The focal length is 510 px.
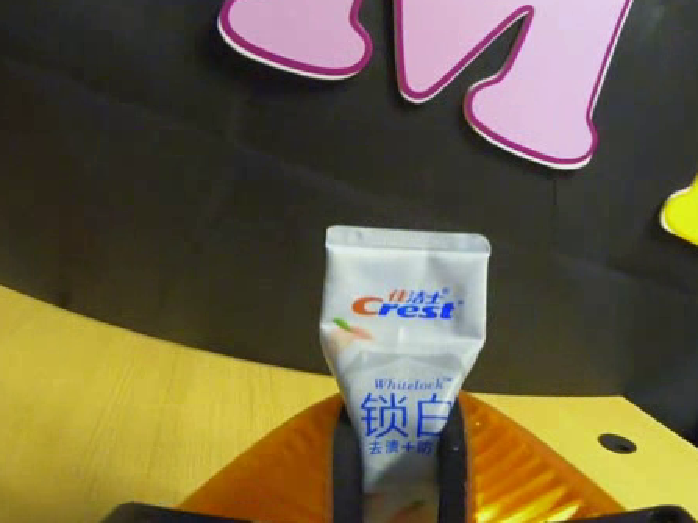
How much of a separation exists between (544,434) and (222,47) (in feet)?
1.75

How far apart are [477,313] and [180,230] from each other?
1.046 feet

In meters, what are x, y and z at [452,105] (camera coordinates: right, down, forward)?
(0.080, -0.139, 0.369)

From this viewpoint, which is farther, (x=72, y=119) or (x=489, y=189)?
(x=489, y=189)

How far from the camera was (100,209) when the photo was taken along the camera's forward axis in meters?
0.38

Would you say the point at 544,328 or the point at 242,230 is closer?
the point at 242,230

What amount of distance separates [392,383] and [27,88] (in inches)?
14.18

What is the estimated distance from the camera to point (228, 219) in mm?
396

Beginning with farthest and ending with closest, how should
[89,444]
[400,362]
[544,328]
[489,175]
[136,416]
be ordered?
1. [544,328]
2. [489,175]
3. [136,416]
4. [89,444]
5. [400,362]

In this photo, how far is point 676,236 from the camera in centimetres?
48.7

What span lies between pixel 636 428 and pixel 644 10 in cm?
58.0

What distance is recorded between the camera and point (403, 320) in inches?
5.24

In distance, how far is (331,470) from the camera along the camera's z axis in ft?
0.35

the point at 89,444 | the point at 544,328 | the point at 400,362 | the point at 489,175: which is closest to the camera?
the point at 400,362

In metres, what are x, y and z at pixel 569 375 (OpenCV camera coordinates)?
(0.267, 0.171, 0.571)

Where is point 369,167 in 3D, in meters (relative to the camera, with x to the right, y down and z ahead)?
(0.016, -0.084, 0.387)

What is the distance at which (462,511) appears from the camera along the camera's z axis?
9.0 centimetres

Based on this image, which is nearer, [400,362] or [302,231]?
[400,362]

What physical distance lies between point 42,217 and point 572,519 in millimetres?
434

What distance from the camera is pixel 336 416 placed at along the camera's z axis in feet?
0.44

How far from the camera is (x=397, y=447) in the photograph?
0.12m

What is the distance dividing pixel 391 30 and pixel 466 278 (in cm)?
27.6

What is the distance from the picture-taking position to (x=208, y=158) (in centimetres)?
36.2
